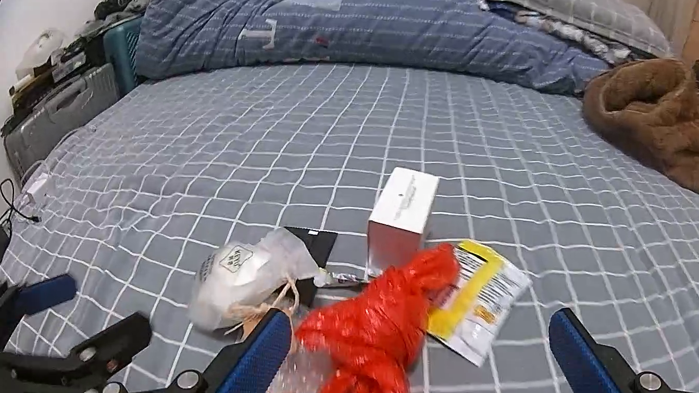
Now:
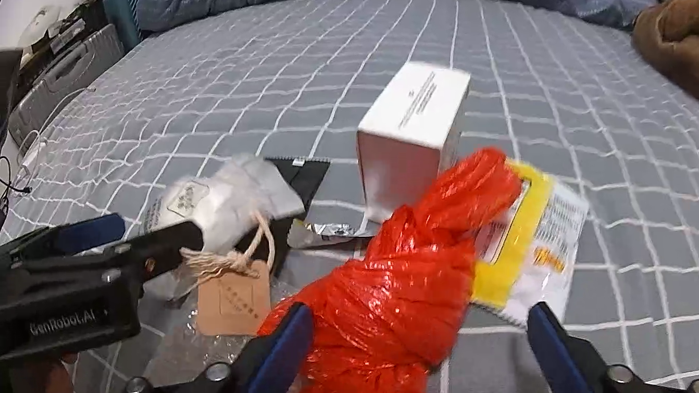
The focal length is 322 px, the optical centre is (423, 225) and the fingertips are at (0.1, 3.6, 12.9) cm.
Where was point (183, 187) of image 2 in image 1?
[232, 249]
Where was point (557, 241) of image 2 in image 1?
[493, 303]
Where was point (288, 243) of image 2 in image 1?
[315, 284]
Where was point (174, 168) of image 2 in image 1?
[204, 227]
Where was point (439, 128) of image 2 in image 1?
[419, 220]
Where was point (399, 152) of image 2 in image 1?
[394, 234]
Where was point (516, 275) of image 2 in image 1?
[460, 320]
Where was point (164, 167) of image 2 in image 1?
[195, 225]
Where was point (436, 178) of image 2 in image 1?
[415, 252]
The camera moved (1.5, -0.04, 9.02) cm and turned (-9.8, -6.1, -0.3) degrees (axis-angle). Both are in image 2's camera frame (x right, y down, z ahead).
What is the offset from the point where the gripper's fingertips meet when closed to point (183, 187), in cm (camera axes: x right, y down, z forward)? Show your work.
Match in image 1: (232, 249)
Lens distortion: too large to triangulate
Depth ≈ 15.9 cm
Right of the camera ≈ -15.0 cm
Down from the camera ≈ -2.4 cm
Offset = (right, down, depth) − fingertips = (-15.0, -2.4, 15.9) − (0.1, 3.6, 12.9) = (-15.1, -6.0, 3.0) cm
Would closing now pinch that exact spot? no
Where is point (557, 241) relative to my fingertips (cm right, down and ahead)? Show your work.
Match in image 1: (493, 303)
Lens distortion: too large to triangulate
Depth ≈ 16.7 cm
Right of the camera ≈ 7.4 cm
Down from the camera ≈ 0.9 cm
Offset = (right, down, depth) − fingertips = (7.4, 0.9, 16.7) − (0.1, 3.6, 12.9) = (7.3, -2.7, 3.8) cm
Would closing now pinch that exact spot? no
